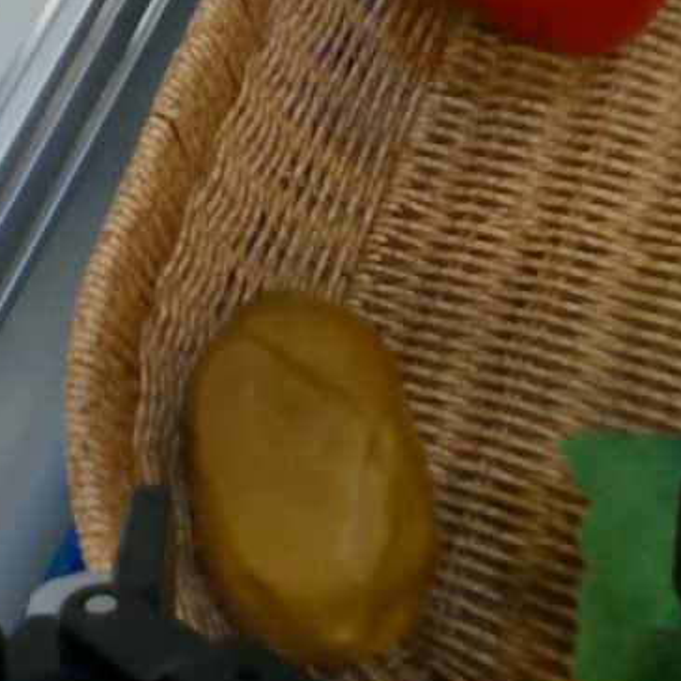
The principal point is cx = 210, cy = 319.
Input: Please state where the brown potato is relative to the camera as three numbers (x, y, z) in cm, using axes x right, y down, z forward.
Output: [2.2, 3.3, 24.8]
